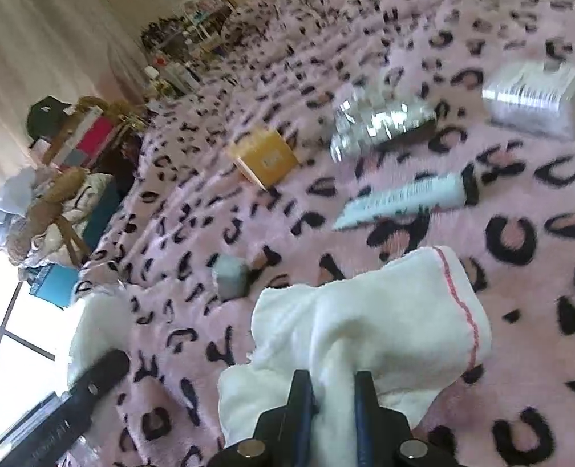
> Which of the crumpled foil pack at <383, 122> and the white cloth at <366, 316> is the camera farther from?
Looks like the crumpled foil pack.
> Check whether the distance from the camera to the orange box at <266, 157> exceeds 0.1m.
yep
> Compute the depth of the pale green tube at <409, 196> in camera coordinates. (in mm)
Around 234mm.
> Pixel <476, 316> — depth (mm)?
107mm or so.
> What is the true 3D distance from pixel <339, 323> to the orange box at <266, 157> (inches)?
10.5in or so.
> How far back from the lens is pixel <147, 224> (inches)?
21.0in, roughly.
